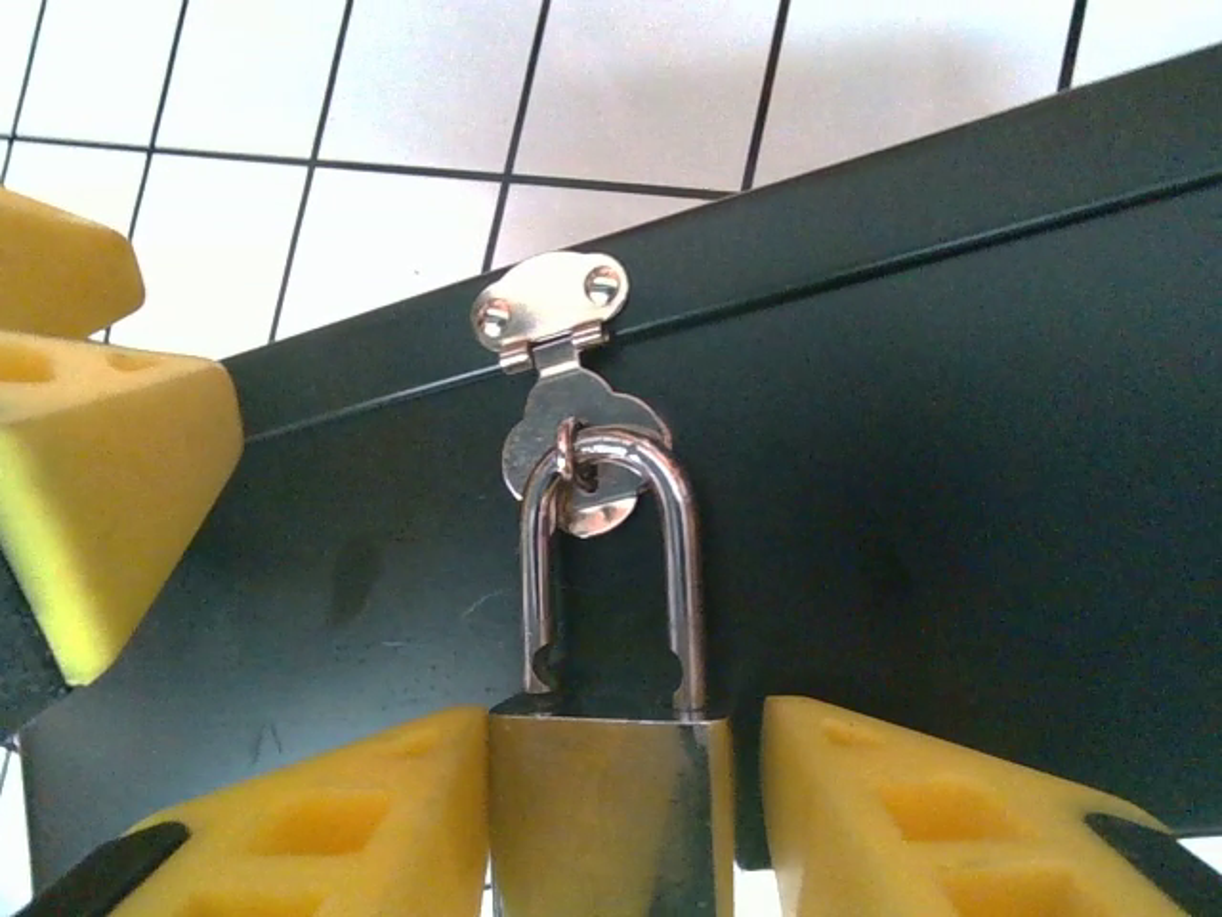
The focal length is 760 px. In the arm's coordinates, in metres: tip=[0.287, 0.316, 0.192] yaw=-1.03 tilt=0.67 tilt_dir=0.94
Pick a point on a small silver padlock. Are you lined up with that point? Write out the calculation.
Small silver padlock: at (608, 812)
Spot straight below the gripper: (627, 744)
Gap right in the image ≈ 0.002 m
Gap up in the image ≈ -0.005 m
Image right, in the arm's axes = (cos(yaw), sin(yaw)) = (cos(-1.03), sin(-1.03)) = (0.515, -0.857)
Image up, in the arm's axes = (-sin(yaw), cos(yaw)) = (0.857, 0.515)
Move = gap right * image right + gap up * image up = 0.002 * (0.515, -0.857) + (-0.005) * (0.857, 0.515) = (-0.003, -0.004) m
New position = tip + move = (0.287, 0.316) + (-0.003, -0.004) = (0.284, 0.312) m
Distance to move = sqrt((-0.003)^2 + (-0.004)^2) = 0.005 m
Lined up (within 0.02 m)? 0.005 < 0.02, so yes
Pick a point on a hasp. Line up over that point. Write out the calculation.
Hasp: at (550, 306)
Spot straight below the gripper: (627, 744)
Gap right in the image ≈ -0.009 m
Gap up in the image ≈ 0.057 m
Image right, in the arm's axes = (cos(yaw), sin(yaw)) = (cos(-1.03), sin(-1.03)) = (0.515, -0.857)
Image up, in the arm's axes = (-sin(yaw), cos(yaw)) = (0.857, 0.515)
Move = gap right * image right + gap up * image up = -0.009 * (0.515, -0.857) + 0.057 * (0.857, 0.515) = (0.044, 0.037) m
New position = tip + move = (0.287, 0.316) + (0.044, 0.037) = (0.331, 0.353) m
Distance to move = sqrt(0.044^2 + 0.037^2) = 0.057 m
Already lined up (within 0.02 m)? 0.057 >= 0.02, so no
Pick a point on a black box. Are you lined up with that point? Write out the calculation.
Black box: at (955, 421)
Spot straight below the gripper: (627, 744)
Gap right in the image ≈ 0.040 m
Gap up in the image ≈ 0.038 m
Image right, in the arm's axes = (cos(yaw), sin(yaw)) = (cos(-1.03), sin(-1.03)) = (0.515, -0.857)
Image up, in the arm's axes = (-sin(yaw), cos(yaw)) = (0.857, 0.515)
Move = gap right * image right + gap up * image up = 0.040 * (0.515, -0.857) + 0.038 * (0.857, 0.515) = (0.053, -0.015) m
New position = tip + move = (0.287, 0.316) + (0.053, -0.015) = (0.340, 0.301) m
Distance to move = sqrt(0.053^2 + (-0.015)^2) = 0.055 m
Lined up (within 0.02 m)? 0.055 >= 0.02, so no
